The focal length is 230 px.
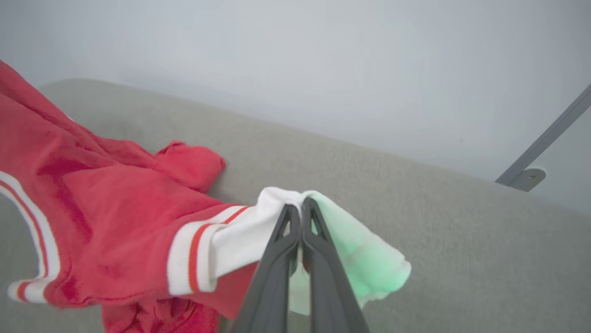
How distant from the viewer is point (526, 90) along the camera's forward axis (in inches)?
12.44

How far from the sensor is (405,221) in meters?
0.26

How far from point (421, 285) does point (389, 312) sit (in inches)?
1.68

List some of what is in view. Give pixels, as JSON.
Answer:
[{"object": "garment", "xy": [115, 208]}, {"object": "grey metal bracket", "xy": [531, 173]}]

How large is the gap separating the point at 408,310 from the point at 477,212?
0.503 feet

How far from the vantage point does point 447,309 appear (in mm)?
200

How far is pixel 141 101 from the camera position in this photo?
433mm

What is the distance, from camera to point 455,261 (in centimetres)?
22.7

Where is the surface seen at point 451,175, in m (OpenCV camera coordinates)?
(0.212, 0.013, 0.302)

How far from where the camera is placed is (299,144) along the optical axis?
34.2 centimetres

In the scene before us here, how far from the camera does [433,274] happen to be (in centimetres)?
21.9

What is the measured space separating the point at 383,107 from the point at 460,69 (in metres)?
0.12

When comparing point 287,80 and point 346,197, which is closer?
point 346,197

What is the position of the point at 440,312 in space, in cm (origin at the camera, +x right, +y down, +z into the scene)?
(13.1, 13.1, 19.8)

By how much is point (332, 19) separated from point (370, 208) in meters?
0.27

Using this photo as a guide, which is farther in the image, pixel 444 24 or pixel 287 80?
pixel 287 80

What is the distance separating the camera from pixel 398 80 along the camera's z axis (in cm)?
36.4
